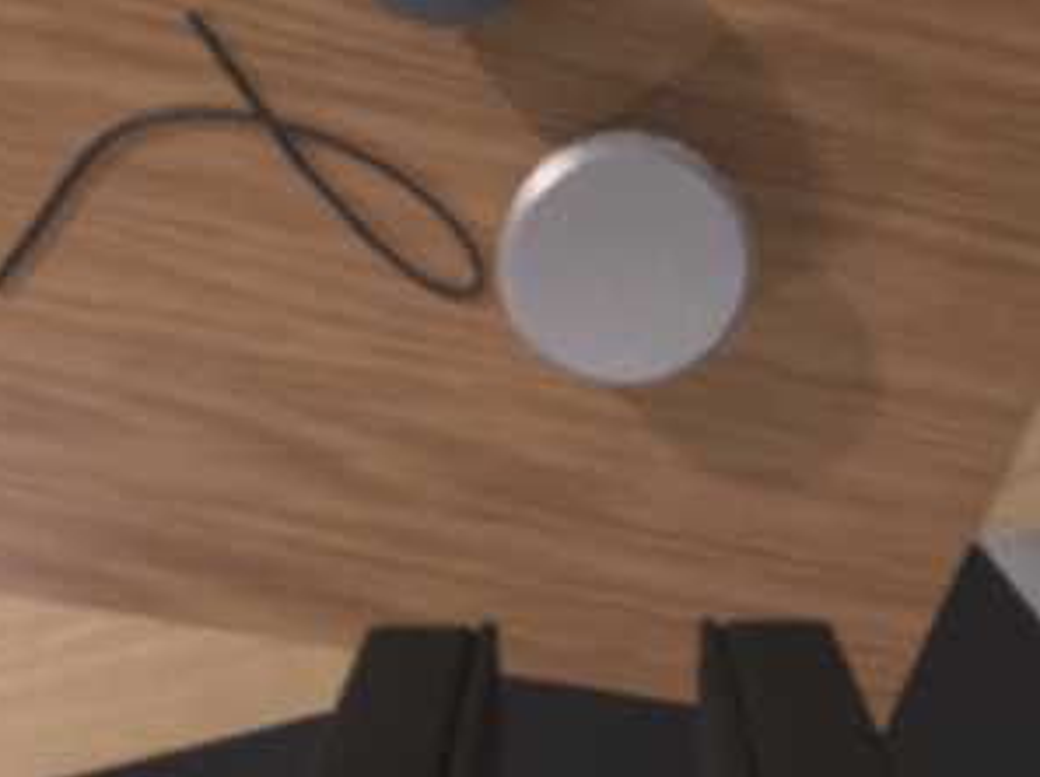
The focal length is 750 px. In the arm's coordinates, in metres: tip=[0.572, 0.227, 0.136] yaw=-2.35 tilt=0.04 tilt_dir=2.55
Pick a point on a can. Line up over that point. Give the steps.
Can: at (625, 260)
Where the gripper would land: (589, 272)
Offset right in the image ≈ 0.012 m
Offset up in the image ≈ 0.003 m
Image right, in the arm's axes = (cos(yaw), sin(yaw)) = (cos(-2.35), sin(-2.35)) = (-0.703, -0.711)
Image up, in the arm's axes = (-sin(yaw), cos(yaw)) = (0.711, -0.703)
Move = offset right × image right + offset up × image up = 0.012 × (-0.703, -0.711) + 0.003 × (0.711, -0.703) = (-0.006, -0.011) m
Target = tip + move = (0.572, 0.227) + (-0.006, -0.011) = (0.566, 0.216) m
Length of the move = √((-0.006)² + (-0.011)²) = 0.013 m
Already lined up (within 0.02 m)? 0.013 < 0.02, so yes
